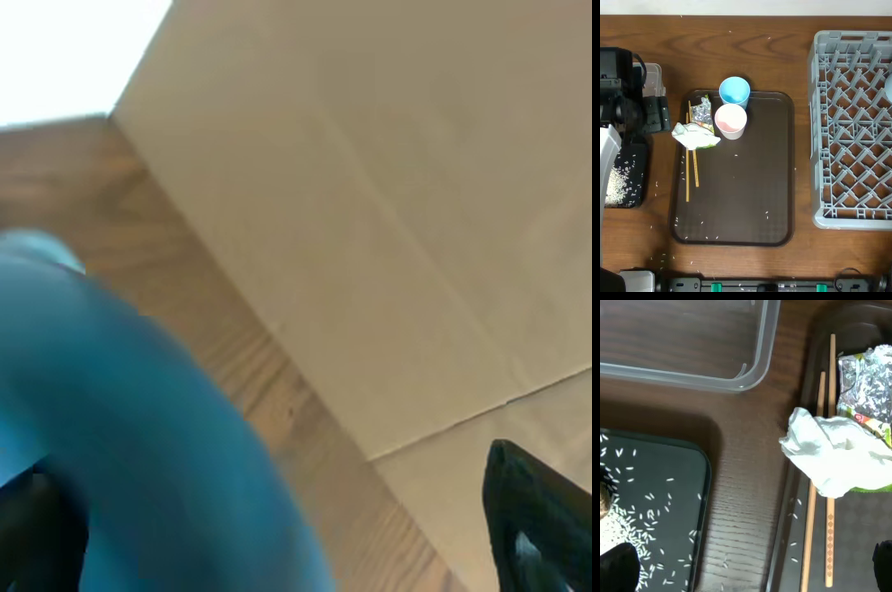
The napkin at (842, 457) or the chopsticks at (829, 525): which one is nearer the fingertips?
the napkin
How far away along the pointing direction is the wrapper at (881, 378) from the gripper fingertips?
0.181 m
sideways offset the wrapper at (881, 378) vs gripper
0.106 m to the right
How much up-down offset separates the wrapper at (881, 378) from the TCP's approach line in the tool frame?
0.021 m up
